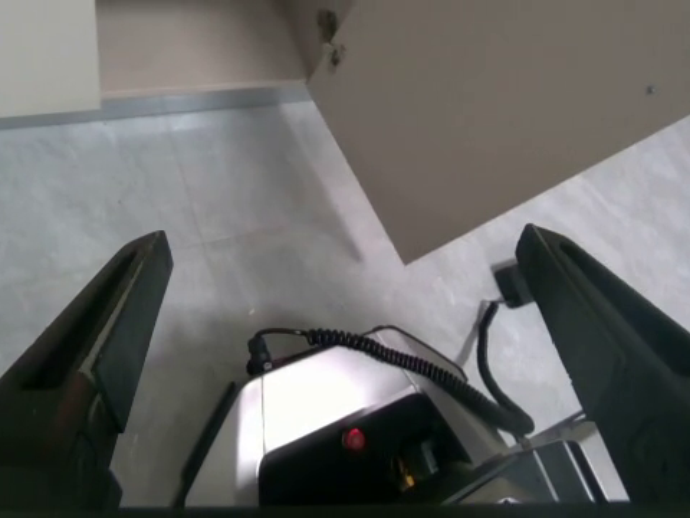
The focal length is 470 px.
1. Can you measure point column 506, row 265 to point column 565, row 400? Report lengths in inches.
12.9 inches
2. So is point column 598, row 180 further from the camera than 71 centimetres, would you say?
yes
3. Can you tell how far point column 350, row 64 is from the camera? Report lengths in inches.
30.7 inches
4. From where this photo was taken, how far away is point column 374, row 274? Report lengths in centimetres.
94.9 centimetres
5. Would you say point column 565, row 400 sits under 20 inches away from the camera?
no
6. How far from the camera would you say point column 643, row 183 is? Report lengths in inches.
54.5 inches
